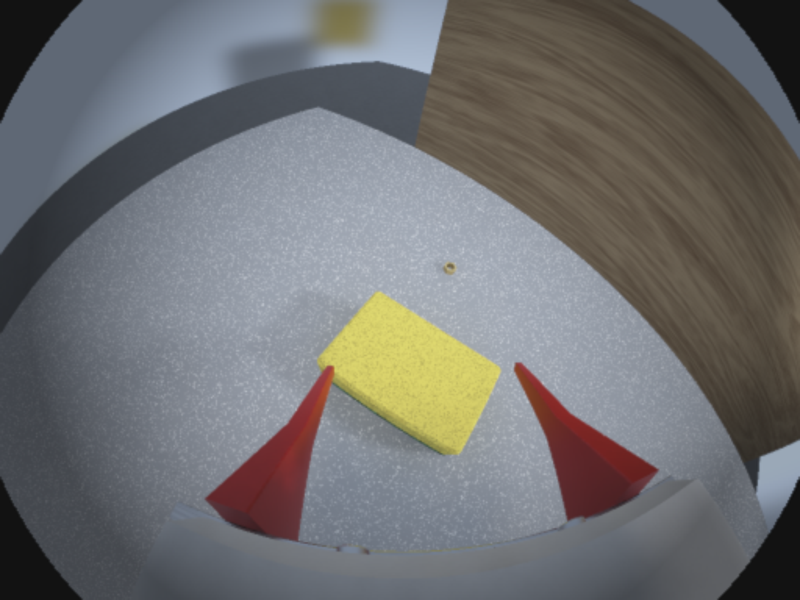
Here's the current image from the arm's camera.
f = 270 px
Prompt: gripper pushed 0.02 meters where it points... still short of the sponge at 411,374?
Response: yes

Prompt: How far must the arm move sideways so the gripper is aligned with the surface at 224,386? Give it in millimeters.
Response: 126 left

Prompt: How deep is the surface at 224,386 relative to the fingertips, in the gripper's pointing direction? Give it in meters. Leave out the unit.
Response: 0.025

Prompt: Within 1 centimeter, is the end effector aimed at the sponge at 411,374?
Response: no

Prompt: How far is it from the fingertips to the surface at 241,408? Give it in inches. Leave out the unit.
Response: 4.8

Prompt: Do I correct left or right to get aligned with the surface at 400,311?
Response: left

